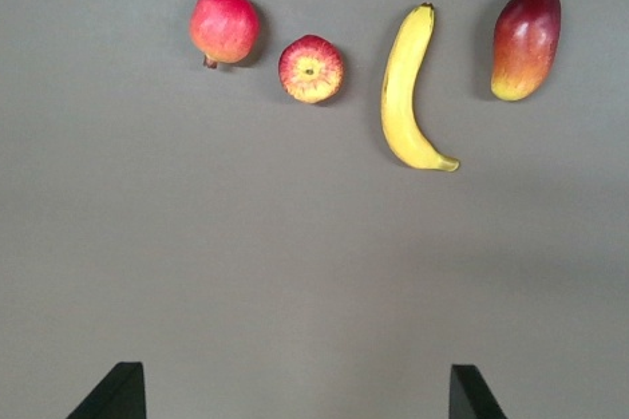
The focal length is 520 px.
**Question:** To crop away whatever lies beyond the apple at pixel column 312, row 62, on the side opposite the banana, which edge of the image would you trim, left or right?
1) left
2) right
**Answer:** 1)

**Question:** Which way does the apple slide in the picture if it's pulled toward the banana, right or left?
1) left
2) right
**Answer:** 2)

